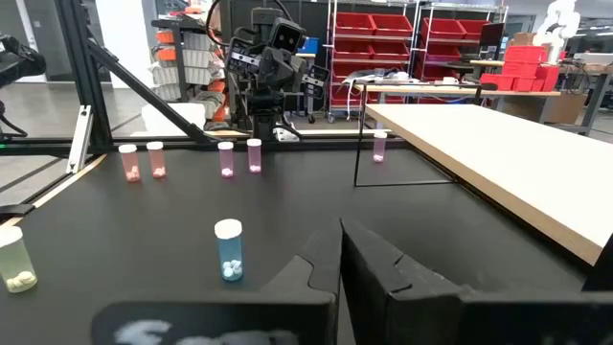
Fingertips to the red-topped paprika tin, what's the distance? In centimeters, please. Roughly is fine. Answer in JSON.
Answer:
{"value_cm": null}
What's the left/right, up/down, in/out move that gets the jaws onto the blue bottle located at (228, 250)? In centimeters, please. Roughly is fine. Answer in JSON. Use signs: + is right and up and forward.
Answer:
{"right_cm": -9, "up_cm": -13, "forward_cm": 17}
